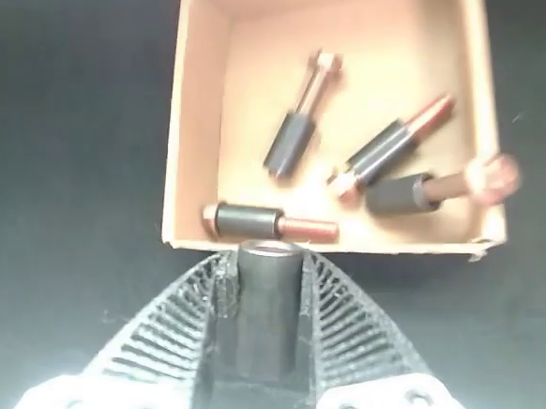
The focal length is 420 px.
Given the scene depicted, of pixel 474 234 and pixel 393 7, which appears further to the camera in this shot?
pixel 393 7

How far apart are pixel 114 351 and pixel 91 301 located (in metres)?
0.211

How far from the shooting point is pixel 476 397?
0.617 ft

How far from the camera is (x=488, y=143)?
0.160 meters

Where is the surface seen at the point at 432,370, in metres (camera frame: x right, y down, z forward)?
(0.075, 0.078, 0.197)

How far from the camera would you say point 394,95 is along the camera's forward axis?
220mm

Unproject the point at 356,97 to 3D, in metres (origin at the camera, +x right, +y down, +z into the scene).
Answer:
(0.046, -0.058, 0.228)

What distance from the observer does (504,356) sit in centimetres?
18.6

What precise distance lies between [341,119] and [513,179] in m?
0.101

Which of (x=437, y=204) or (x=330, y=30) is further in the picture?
(x=330, y=30)

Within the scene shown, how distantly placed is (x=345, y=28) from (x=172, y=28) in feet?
0.399

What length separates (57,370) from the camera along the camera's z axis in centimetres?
28.1

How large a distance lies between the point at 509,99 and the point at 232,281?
165mm

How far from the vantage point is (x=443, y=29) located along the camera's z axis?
0.213 meters

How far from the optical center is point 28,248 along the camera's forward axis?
0.308 meters

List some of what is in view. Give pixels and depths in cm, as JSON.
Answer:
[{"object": "sleeve", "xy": [267, 319], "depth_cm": 12.0}, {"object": "box", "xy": [196, 110], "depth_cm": 23.8}]

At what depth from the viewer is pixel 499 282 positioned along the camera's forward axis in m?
0.191

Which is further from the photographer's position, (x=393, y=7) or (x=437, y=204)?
(x=393, y=7)
